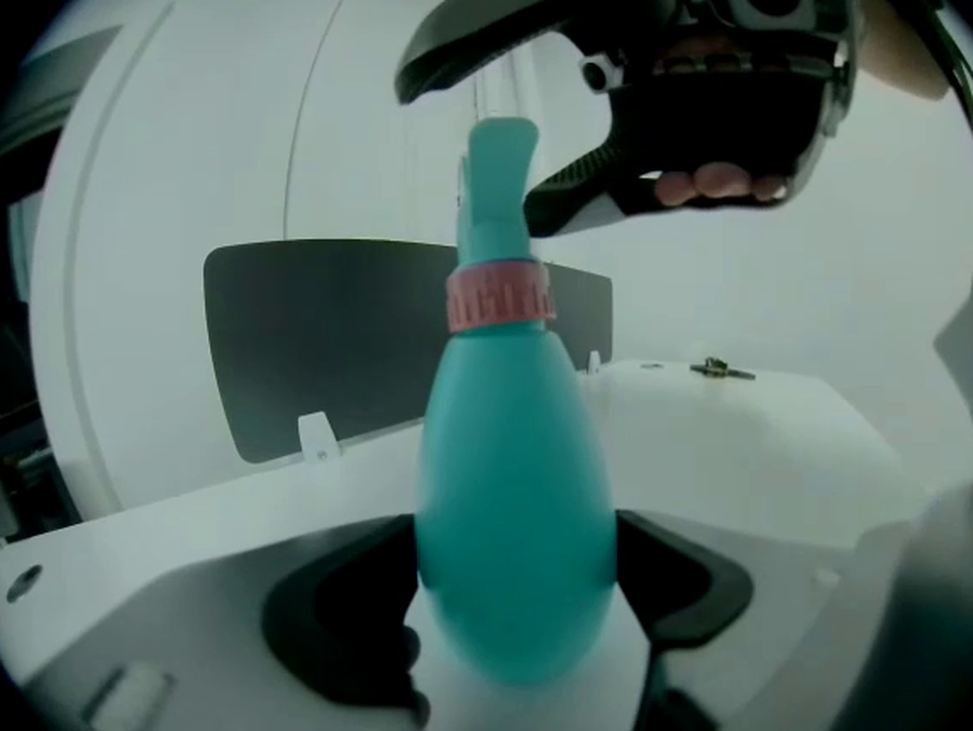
**Question:** distance camera the pink collar @ column 499, row 295
In millimeters, please.
**Answer:** 70

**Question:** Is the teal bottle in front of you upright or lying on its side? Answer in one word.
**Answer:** Upright

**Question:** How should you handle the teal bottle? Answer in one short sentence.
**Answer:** Grip its rounded body gently but firmly, and avoid squeezing it too hard.

**Question:** The pink collar @ column 499, row 295 length? In millimeters, please.
**Answer:** 32

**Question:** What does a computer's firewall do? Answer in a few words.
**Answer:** Filters unwanted network traffic

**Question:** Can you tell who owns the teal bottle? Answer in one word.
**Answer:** Unknown

